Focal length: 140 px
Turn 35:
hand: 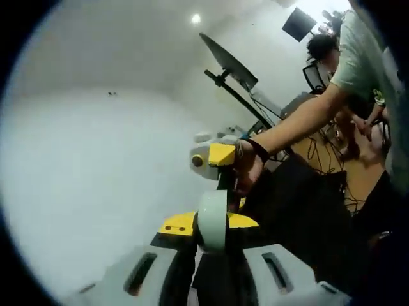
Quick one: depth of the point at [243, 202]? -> 0.650 m
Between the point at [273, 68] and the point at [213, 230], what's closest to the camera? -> the point at [213, 230]
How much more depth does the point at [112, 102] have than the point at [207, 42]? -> 0.545 m
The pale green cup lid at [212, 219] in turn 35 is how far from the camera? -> 0.087 m
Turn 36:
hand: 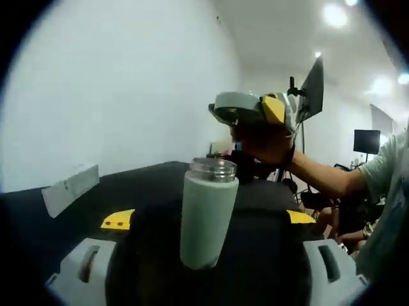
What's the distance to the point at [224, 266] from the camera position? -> 0.151 m
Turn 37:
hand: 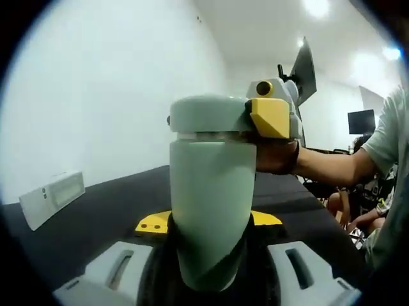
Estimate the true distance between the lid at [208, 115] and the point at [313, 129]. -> 2.567 m
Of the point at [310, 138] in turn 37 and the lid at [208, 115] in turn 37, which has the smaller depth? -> the lid at [208, 115] in turn 37
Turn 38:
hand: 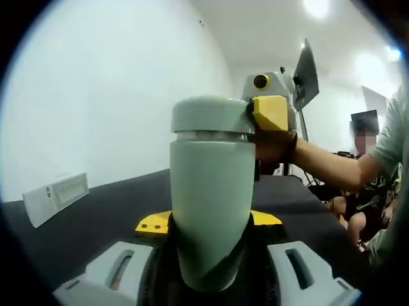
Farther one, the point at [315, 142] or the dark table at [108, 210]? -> the point at [315, 142]
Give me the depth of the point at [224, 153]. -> 0.071 m
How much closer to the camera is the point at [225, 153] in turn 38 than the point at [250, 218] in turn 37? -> 0.024 m
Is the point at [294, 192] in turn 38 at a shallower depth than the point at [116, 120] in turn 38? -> yes
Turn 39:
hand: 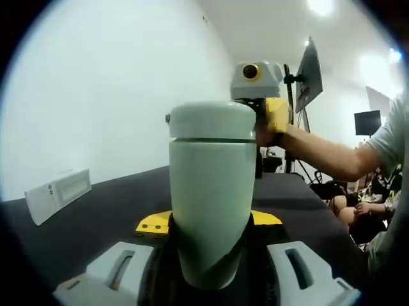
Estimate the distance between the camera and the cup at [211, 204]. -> 0.071 m
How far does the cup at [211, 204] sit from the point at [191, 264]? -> 0.063 m
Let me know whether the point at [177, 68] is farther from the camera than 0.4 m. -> yes
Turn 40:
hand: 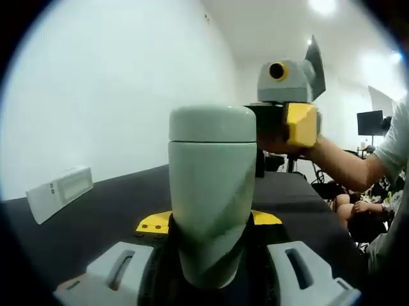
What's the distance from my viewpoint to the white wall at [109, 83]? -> 0.349 m
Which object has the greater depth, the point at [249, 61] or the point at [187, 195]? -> the point at [249, 61]
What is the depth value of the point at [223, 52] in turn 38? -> 1.769 m
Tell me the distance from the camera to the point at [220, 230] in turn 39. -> 0.074 m
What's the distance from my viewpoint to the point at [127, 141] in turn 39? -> 0.481 m
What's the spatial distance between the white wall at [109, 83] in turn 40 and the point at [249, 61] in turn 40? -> 2.524 m
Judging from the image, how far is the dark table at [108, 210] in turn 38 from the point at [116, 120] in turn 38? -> 0.356 m
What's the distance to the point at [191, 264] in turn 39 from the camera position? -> 0.081 m
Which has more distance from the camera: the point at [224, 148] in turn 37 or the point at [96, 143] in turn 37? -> the point at [96, 143] in turn 37
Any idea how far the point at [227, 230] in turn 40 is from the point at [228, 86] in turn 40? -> 1.889 m
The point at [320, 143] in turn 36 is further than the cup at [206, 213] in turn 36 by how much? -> 1.623 m
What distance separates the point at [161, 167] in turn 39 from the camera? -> 0.675 m
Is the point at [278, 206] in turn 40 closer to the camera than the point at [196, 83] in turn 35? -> yes
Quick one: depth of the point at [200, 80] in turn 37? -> 1.154 m
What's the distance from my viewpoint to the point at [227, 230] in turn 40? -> 0.076 m
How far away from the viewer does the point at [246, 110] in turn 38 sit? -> 0.074 m
